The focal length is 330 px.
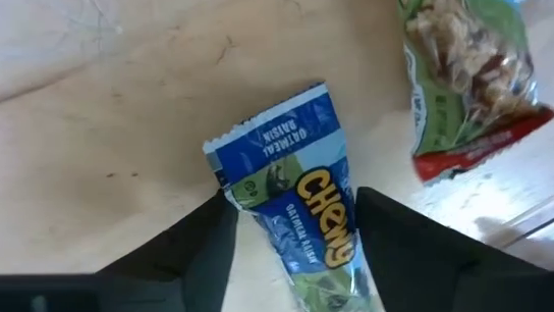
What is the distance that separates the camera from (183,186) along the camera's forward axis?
0.306ft

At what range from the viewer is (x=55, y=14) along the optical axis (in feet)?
0.22

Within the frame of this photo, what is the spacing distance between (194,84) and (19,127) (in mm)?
42

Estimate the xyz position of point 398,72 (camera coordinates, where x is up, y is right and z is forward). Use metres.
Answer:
(0.023, 0.034, 0.093)

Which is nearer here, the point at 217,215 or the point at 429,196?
the point at 217,215

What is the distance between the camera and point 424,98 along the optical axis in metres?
0.09

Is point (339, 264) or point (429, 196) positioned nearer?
point (339, 264)

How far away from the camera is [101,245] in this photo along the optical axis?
0.313 feet

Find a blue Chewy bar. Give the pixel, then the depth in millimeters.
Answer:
(294,212), 85 millimeters

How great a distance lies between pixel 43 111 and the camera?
0.08m

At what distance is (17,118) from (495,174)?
14.9cm

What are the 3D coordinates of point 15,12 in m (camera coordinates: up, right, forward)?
(0.030, -0.054, 0.067)

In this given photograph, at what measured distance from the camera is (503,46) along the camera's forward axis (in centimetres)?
7.8

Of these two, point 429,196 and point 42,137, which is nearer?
point 42,137

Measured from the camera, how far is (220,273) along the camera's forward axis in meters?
0.09

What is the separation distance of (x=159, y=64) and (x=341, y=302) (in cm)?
8.6

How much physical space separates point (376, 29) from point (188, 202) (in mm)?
70

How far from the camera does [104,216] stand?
0.301 feet

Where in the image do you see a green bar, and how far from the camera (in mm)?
(466, 80), 82 mm
